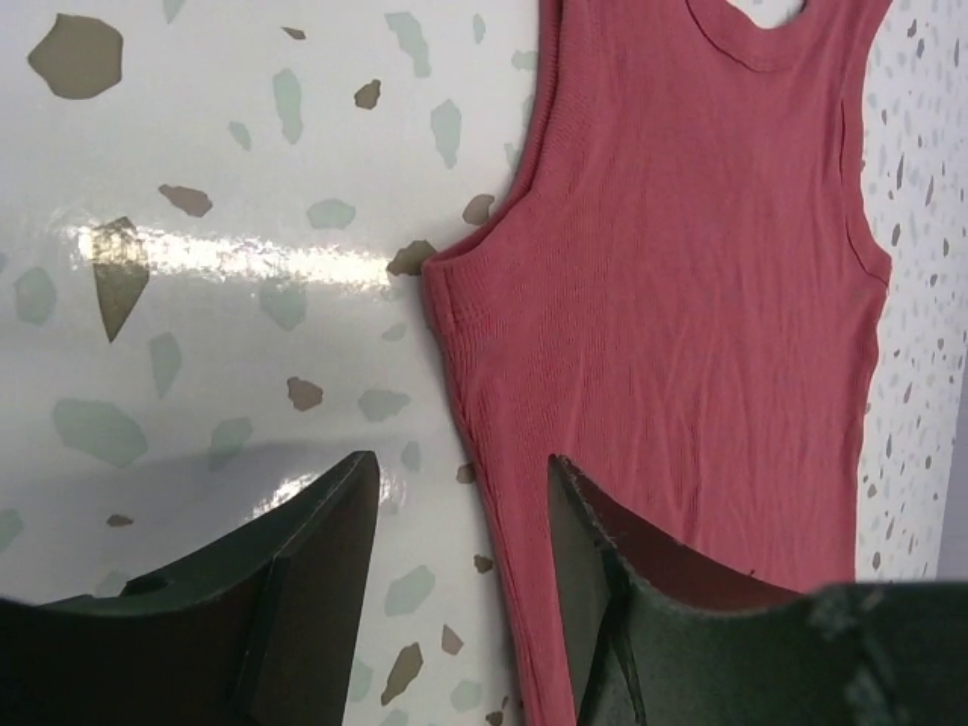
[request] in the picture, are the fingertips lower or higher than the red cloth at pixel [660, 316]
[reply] Lower.
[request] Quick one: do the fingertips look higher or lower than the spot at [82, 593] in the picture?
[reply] Higher.
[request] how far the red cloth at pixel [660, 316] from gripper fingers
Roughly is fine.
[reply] 146 mm.
